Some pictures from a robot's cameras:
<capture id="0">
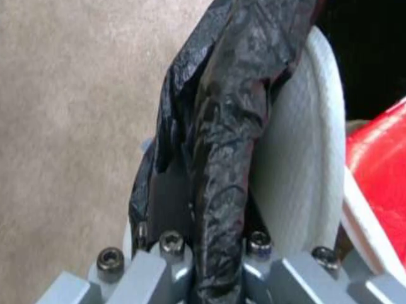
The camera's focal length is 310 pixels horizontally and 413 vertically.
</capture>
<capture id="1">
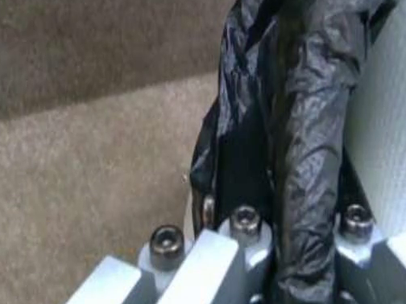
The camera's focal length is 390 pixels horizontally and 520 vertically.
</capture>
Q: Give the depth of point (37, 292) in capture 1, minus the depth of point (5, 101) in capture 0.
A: -4.1 inches.
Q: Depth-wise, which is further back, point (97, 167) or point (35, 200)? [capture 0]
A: Point (97, 167).
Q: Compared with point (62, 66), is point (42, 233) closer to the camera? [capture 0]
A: Yes.
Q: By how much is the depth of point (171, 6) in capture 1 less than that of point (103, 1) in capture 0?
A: 7.0 inches.
